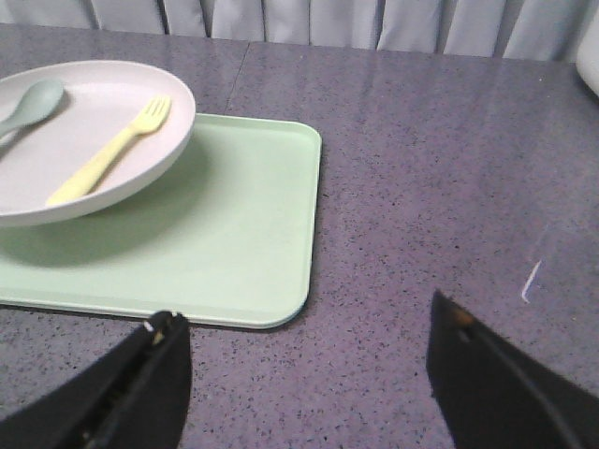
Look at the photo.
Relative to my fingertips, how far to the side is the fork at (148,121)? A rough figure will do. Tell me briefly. 15 centimeters left.
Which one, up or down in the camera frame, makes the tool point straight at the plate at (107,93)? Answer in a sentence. Head up to aim at the plate at (107,93).
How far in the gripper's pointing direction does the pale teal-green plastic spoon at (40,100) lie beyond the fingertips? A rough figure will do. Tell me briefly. Around 37 centimeters to go.
